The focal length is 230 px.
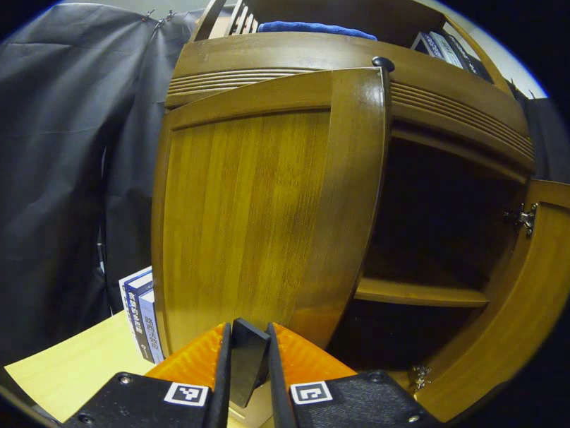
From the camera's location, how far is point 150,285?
34.9cm

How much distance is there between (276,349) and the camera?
9.6cm

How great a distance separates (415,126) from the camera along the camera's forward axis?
0.197 meters

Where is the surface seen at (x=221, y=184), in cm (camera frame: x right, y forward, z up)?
(-5.0, 17.4, 2.7)

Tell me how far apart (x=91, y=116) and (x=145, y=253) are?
21.21 inches

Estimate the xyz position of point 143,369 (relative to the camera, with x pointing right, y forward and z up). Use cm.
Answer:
(-30.0, 31.4, -40.1)

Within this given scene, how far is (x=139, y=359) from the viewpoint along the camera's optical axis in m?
0.337

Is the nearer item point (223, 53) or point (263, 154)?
point (263, 154)

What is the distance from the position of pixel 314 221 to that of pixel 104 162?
2.306 ft

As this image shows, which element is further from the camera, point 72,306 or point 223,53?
point 72,306

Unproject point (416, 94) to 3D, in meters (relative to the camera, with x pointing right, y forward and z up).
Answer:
(0.151, 0.184, 0.147)

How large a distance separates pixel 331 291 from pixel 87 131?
696 millimetres

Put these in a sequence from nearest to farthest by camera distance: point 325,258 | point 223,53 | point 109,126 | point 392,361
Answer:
point 325,258, point 223,53, point 392,361, point 109,126

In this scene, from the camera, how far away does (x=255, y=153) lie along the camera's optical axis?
0.504 ft

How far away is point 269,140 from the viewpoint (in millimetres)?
147

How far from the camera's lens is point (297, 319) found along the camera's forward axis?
0.449 ft

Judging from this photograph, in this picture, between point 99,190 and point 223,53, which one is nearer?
point 223,53

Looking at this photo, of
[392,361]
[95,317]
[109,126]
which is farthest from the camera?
[95,317]

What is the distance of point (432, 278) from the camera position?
302 millimetres

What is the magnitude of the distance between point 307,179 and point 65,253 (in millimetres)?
705

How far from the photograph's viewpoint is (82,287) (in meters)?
0.495

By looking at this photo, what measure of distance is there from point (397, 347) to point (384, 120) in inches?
24.87

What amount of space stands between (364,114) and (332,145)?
0.028 metres
